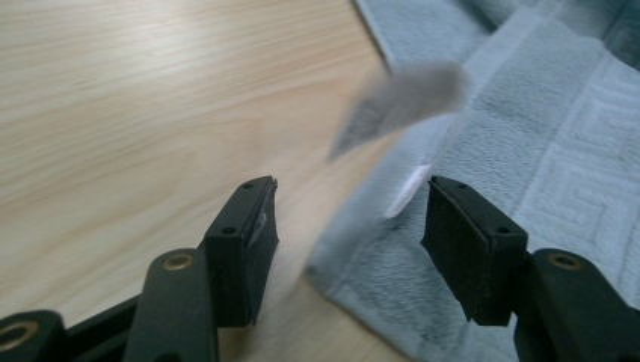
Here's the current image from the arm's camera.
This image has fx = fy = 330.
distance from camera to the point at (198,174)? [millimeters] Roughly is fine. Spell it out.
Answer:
One hundred twenty-two millimetres
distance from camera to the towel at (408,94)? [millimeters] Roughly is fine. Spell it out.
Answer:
One hundred seventy-four millimetres
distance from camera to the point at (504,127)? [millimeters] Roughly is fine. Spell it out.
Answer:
One hundred sixty-seven millimetres
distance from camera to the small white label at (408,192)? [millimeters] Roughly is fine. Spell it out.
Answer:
One hundred twenty-one millimetres
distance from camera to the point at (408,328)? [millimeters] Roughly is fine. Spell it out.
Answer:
Ninety-four millimetres
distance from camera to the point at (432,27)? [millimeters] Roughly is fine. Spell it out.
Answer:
Two hundred ten millimetres
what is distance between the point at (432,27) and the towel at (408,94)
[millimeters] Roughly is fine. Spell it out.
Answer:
Sixty-nine millimetres
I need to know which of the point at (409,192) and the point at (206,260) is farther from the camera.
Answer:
The point at (409,192)
